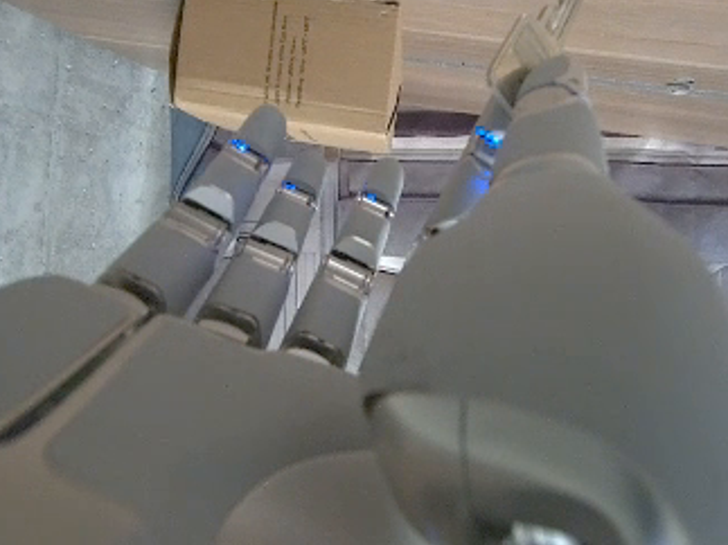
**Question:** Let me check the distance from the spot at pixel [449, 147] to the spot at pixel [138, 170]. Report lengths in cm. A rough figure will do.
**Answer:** Approximately 46 centimeters.

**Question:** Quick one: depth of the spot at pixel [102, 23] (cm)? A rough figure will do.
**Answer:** Estimated at 51 centimeters.

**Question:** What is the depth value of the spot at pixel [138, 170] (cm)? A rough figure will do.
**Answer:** Maybe 75 centimeters.

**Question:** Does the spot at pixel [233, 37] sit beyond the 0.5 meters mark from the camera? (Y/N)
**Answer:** N

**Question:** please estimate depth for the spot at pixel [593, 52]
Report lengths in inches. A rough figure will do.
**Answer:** Roughly 14 inches from the viewpoint.

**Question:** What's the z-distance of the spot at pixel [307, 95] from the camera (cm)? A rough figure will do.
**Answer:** Somewhere near 33 centimeters.

